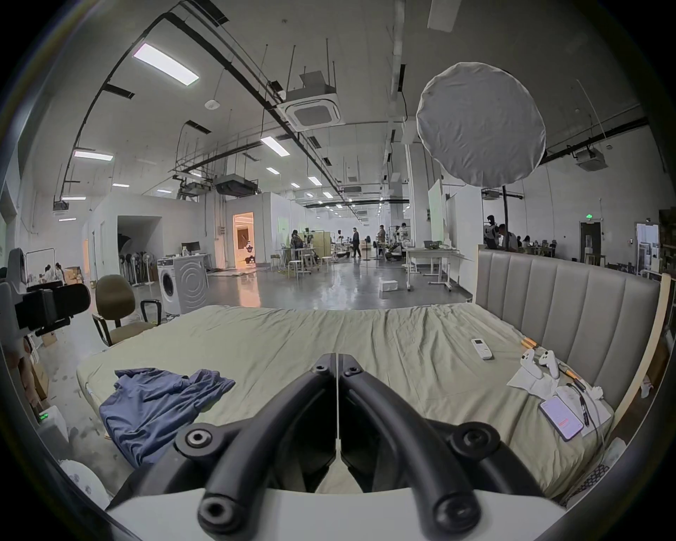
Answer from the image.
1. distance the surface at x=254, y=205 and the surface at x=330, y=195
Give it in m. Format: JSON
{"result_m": 3.168}
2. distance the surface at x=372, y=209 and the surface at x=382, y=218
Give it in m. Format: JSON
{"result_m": 0.549}
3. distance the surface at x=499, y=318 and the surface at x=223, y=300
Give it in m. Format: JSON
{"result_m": 4.113}
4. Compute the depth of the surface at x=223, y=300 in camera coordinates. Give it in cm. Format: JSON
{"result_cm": 348.9}
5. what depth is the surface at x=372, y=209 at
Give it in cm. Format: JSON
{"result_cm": 775.8}
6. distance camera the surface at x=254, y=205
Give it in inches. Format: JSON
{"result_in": 285.5}
